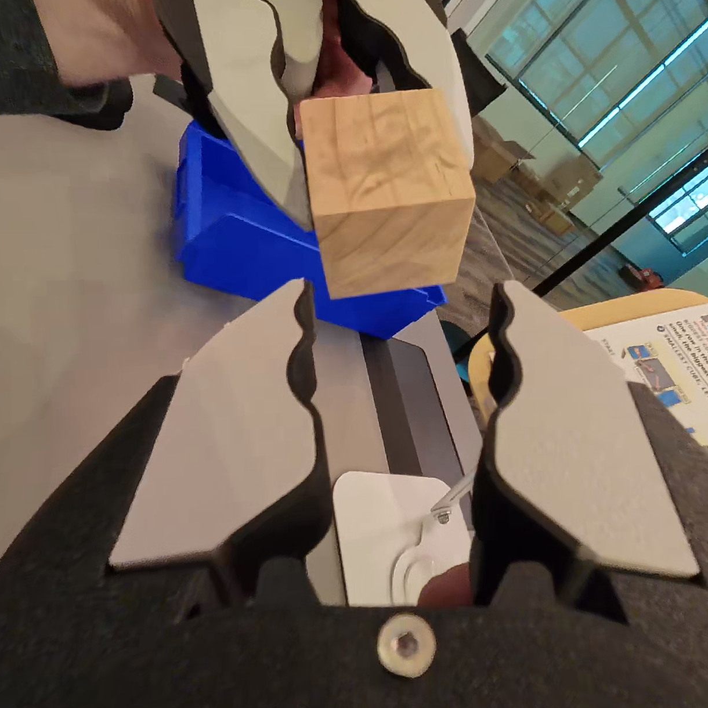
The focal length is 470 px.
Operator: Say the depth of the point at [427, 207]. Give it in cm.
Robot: 14.0 centimetres.
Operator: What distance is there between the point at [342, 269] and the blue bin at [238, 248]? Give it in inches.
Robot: 11.9 inches.
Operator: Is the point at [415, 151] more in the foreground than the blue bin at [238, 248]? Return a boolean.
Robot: True
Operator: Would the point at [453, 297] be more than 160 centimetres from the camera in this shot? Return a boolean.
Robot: True
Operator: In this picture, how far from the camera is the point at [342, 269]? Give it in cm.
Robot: 16.6 centimetres.
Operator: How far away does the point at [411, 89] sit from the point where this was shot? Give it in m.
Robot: 0.174 metres.
